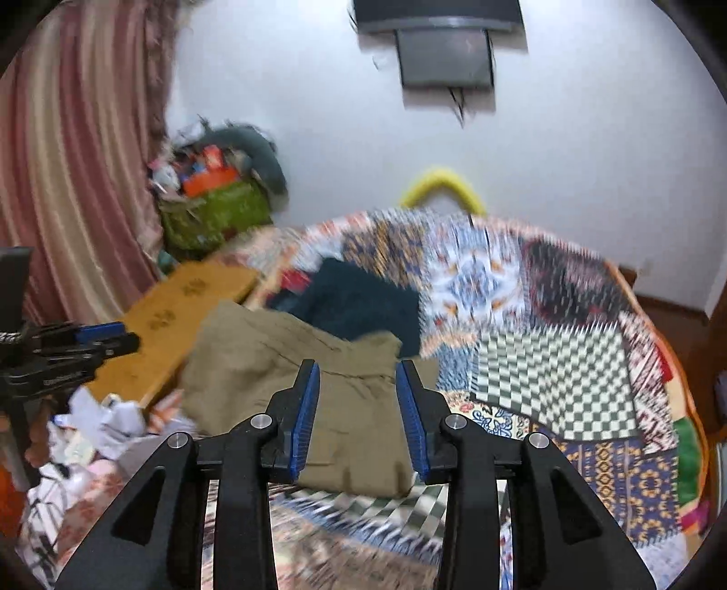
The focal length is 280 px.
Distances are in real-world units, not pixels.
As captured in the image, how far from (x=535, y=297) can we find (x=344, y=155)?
121.5cm

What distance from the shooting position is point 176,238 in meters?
1.448

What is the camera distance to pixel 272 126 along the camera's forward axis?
1322 mm

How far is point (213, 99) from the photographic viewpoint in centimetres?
128.9

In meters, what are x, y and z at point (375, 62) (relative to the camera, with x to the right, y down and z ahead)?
(0.097, -1.112, 0.956)

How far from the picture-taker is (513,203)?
1.146 meters

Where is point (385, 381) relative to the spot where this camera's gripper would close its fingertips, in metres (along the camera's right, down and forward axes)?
(0.031, 0.050, 0.161)

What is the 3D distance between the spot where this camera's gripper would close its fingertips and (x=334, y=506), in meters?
0.150

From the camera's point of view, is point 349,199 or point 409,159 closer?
point 409,159

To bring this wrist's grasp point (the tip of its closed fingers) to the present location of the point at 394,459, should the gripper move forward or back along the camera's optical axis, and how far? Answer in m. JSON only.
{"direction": "forward", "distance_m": 0.078}

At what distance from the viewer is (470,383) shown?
296 mm

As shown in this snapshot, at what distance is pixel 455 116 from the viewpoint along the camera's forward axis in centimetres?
101.0

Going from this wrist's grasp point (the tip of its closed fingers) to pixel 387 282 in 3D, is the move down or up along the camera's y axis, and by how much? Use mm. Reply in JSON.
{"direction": "up", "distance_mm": 67}

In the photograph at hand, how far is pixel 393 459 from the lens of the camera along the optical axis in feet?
0.678

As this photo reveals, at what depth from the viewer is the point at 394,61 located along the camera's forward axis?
0.928 meters

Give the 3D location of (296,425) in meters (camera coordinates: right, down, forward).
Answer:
(-0.018, 0.037, 0.078)

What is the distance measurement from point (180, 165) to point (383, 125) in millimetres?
1247

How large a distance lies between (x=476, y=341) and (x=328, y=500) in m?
0.307

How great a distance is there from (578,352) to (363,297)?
14.48 inches

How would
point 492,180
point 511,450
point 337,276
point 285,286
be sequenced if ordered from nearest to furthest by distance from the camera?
point 511,450
point 337,276
point 285,286
point 492,180

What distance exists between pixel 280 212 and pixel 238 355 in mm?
1506

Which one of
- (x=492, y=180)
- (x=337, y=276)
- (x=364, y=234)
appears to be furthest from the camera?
(x=492, y=180)

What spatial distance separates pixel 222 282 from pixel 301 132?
1.057 m

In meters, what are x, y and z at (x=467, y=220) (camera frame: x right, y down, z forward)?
(0.271, -0.194, 0.624)

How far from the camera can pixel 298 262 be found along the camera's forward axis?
0.606 meters

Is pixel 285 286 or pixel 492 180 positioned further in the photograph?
pixel 492 180

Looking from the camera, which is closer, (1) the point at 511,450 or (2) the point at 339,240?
(1) the point at 511,450
